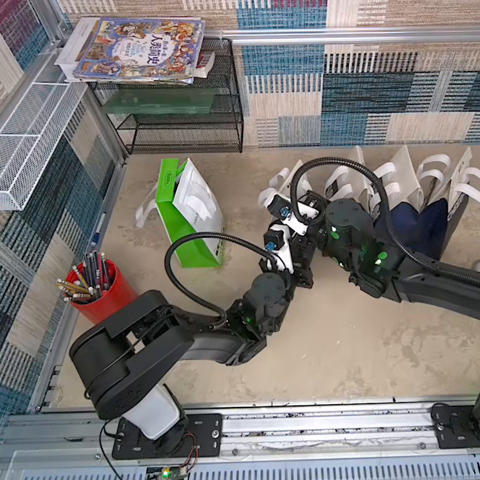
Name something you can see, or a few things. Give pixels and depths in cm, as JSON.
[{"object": "green folder on shelf", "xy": [144, 100], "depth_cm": 100.0}, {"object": "black wire mesh shelf", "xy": [206, 113], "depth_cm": 96.3}]
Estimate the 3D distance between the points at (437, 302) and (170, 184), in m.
0.541
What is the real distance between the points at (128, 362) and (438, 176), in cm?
66.0
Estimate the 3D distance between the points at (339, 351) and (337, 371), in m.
0.043
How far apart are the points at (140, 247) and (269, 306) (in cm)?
52.0
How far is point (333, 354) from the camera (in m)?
0.849
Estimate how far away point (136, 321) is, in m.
0.487
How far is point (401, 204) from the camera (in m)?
0.835
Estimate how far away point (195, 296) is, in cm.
69.3
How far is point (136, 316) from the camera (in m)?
0.492
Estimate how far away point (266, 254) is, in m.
0.685
